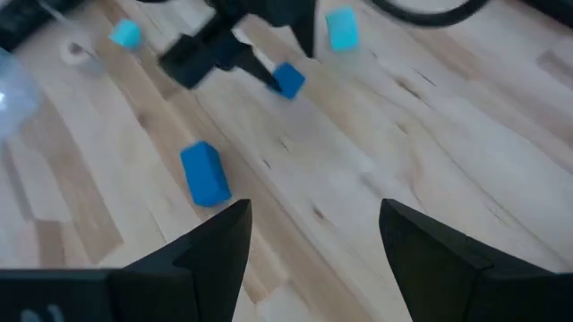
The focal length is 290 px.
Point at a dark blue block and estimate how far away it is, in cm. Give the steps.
Position in the image: (287, 75)
Endpoints: (275, 70), (298, 90)
Apparent span = sqrt((298 - 275)^2 + (90 - 70)^2) = 30 px
True span: about 3.4 cm
Depth = focal length * true span / apparent span = 290 * 3.4 / 30 = 32.9 cm
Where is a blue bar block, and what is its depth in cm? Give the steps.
Position in the image: (126, 35)
Endpoints: (115, 27), (140, 40)
Apparent span = sqrt((140 - 115)^2 + (40 - 27)^2) = 28 px
True span: about 3.8 cm
Depth = focal length * true span / apparent span = 290 * 3.8 / 28 = 39.4 cm
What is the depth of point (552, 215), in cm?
23.9
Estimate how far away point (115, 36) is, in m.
0.40
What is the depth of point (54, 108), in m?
0.41
